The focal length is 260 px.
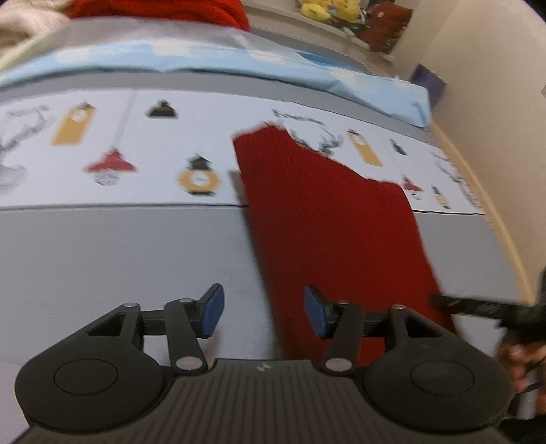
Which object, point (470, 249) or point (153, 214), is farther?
point (470, 249)

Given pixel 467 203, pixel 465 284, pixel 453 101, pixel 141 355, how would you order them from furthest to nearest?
pixel 453 101
pixel 467 203
pixel 465 284
pixel 141 355

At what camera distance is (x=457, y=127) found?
1.042 meters

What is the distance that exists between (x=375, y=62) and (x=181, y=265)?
5.293ft

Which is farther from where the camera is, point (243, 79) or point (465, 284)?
point (243, 79)

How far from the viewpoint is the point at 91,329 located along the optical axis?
68mm

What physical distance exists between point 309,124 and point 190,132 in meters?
0.275

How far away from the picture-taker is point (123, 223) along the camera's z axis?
0.275 m

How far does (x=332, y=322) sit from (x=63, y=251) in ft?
0.965

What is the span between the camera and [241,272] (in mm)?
293

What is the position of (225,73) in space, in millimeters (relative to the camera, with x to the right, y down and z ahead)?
(-107, -407, 573)

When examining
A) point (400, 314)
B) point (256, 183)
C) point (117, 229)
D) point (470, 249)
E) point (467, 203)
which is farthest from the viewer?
point (467, 203)

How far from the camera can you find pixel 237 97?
512 millimetres

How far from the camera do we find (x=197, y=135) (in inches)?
15.84

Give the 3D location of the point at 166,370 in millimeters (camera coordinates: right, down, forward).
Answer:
(-27, 39, 59)

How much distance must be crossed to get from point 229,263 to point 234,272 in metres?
0.013

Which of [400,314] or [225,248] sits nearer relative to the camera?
[400,314]

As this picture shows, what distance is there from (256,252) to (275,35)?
117.3 cm

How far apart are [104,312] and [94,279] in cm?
3.9

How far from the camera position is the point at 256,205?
1.026 ft

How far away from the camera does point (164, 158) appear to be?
0.351m

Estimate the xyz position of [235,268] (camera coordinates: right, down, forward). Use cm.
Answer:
(-3.5, 4.6, 29.4)

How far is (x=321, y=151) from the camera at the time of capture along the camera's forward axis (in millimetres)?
488
